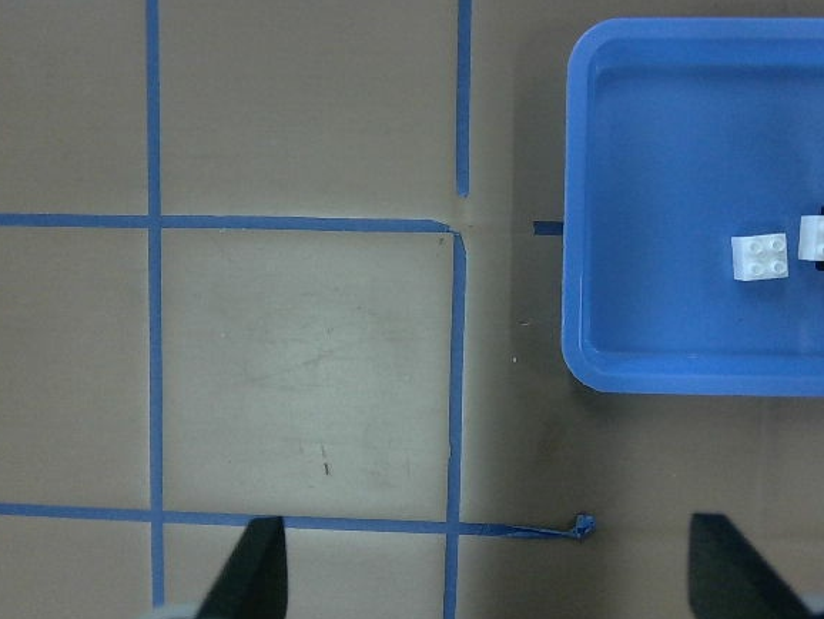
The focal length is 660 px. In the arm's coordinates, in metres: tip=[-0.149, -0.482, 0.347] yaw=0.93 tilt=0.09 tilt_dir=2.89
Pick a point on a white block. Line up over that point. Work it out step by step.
White block: at (760, 254)
Where the gripper would land: (475, 343)
Gap right in the picture ≈ 0.208 m
Gap up in the picture ≈ 0.064 m
Picture right, in the arm's axes = (cos(yaw), sin(yaw)) = (cos(0.93), sin(0.93)) = (0.598, 0.802)
Picture up, in the arm's axes = (-sin(yaw), cos(yaw)) = (-0.802, 0.598)
Move = gap right × picture right + gap up × picture up = 0.208 × (0.598, 0.802) + 0.064 × (-0.802, 0.598) = (0.073, 0.205) m
Target = tip + move = (-0.149, -0.482) + (0.073, 0.205) = (-0.076, -0.277) m
Length of the move = √(0.073² + 0.205²) = 0.218 m
Already lined up (within 0.02 m)? 0.218 ≥ 0.02, so no
